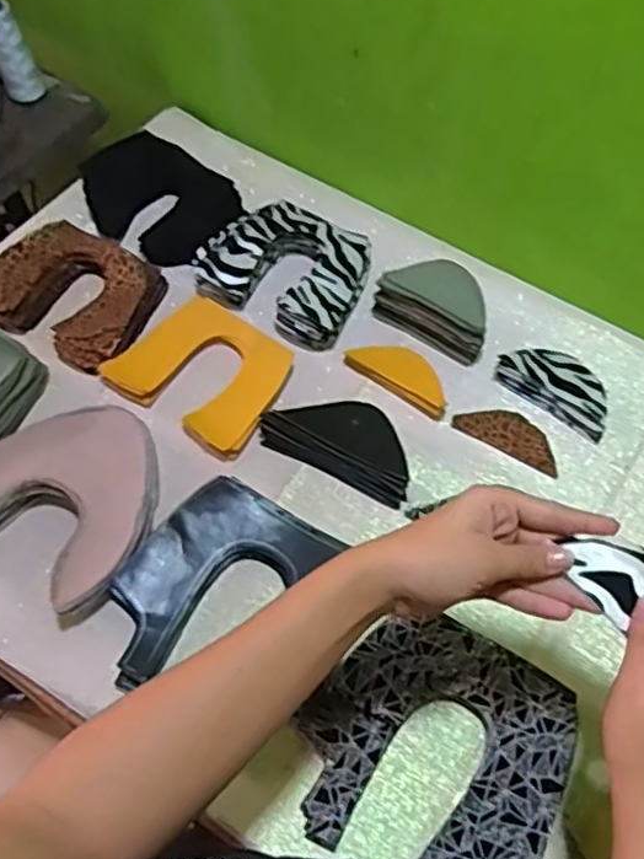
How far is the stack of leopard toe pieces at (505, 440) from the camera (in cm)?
71.3
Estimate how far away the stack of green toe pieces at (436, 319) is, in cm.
74.1
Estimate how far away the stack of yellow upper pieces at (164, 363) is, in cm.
71.6
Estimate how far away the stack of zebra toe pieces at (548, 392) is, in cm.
72.4
